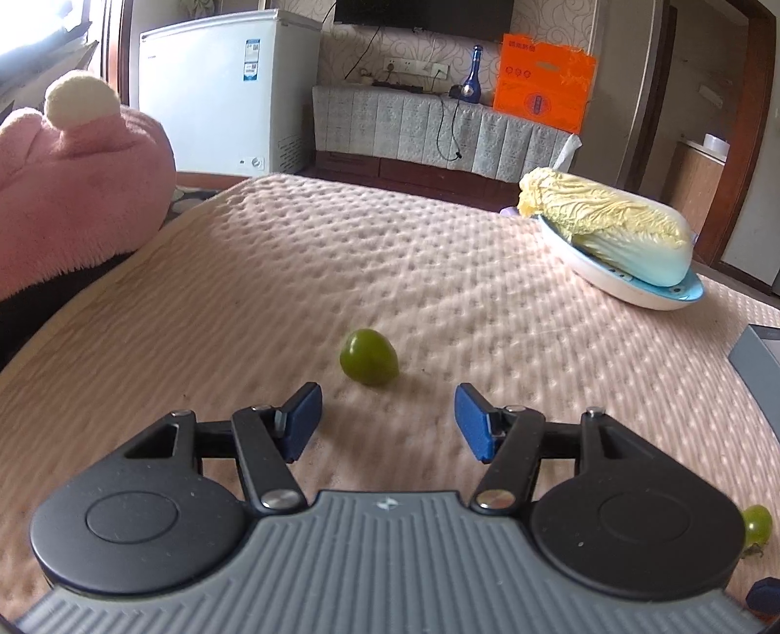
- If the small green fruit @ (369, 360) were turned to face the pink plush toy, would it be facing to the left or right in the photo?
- Left.
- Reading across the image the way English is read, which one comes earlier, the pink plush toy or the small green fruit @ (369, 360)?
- The pink plush toy.
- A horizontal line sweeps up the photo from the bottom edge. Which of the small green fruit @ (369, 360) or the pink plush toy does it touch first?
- The small green fruit.
